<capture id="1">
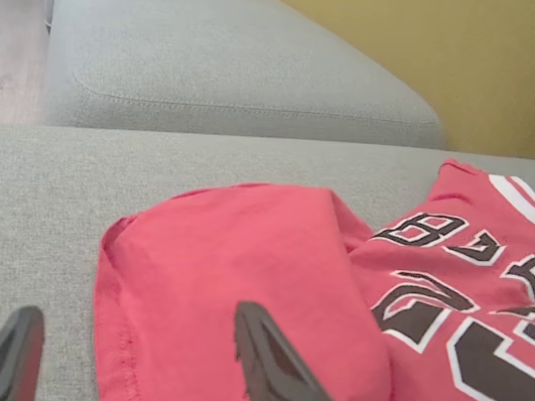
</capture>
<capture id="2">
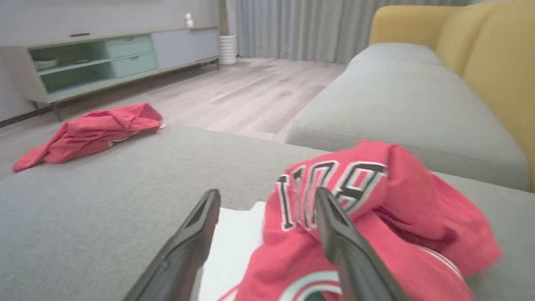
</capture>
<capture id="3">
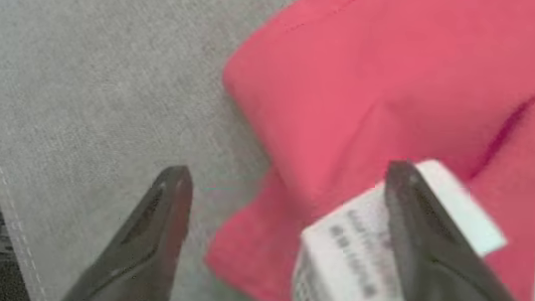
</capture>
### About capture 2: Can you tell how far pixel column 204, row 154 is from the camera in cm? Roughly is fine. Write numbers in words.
Forty-two centimetres

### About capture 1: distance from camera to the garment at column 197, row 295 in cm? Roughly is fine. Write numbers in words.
Twenty-one centimetres

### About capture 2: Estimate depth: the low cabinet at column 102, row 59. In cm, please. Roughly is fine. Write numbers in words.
One hundred ninety-two centimetres

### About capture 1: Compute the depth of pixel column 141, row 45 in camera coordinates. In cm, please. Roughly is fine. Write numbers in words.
Seventy centimetres

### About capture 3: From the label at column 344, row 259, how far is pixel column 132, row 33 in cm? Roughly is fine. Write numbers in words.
Seventeen centimetres

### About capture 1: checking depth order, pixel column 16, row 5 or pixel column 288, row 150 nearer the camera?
Pixel column 288, row 150

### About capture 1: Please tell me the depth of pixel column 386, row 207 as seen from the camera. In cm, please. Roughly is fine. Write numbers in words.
Thirty-eight centimetres

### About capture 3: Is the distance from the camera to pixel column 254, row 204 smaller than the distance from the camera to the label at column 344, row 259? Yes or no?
No

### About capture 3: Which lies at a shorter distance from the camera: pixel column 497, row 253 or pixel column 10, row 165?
Pixel column 497, row 253

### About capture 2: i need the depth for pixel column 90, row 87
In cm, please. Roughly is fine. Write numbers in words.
One hundred eighty-one centimetres

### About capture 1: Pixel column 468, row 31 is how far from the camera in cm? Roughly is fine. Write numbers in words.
Eighty-seven centimetres

